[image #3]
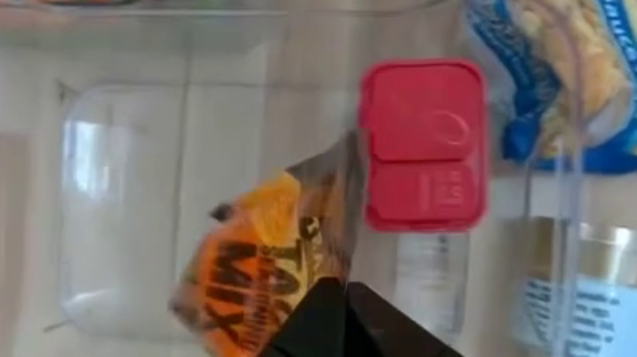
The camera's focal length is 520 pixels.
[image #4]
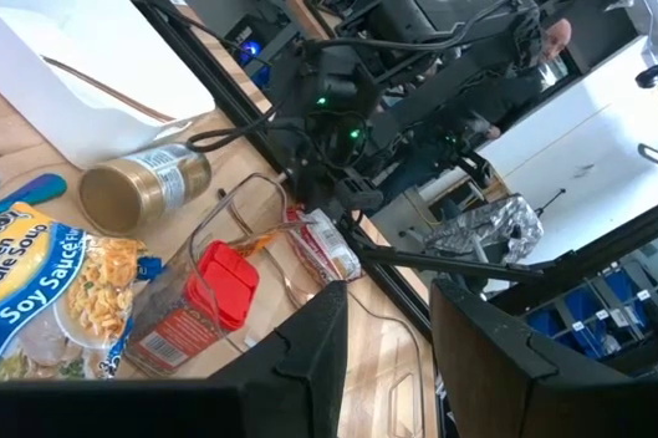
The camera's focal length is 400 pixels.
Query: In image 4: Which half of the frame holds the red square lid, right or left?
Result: left
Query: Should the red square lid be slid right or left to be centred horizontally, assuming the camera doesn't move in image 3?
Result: left
